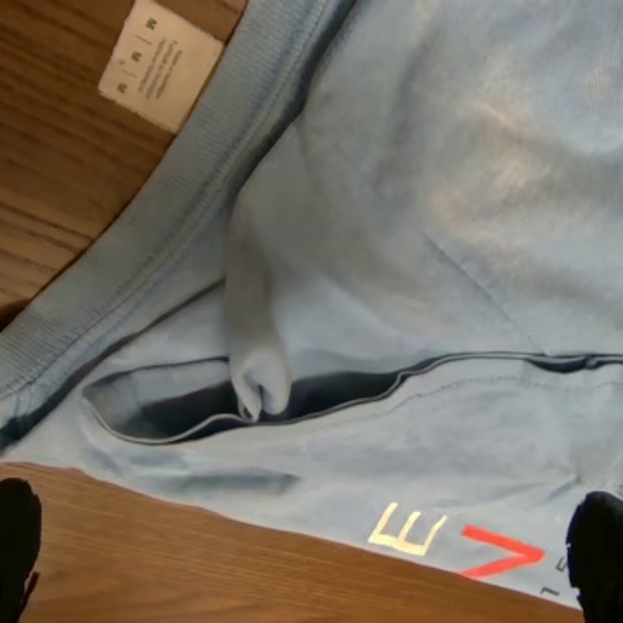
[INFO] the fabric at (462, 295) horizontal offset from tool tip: right by 5.2 centimeters
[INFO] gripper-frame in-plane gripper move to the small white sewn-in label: left by 3.6 centimeters and up by 6.9 centimeters
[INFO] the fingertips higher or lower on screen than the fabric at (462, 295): lower
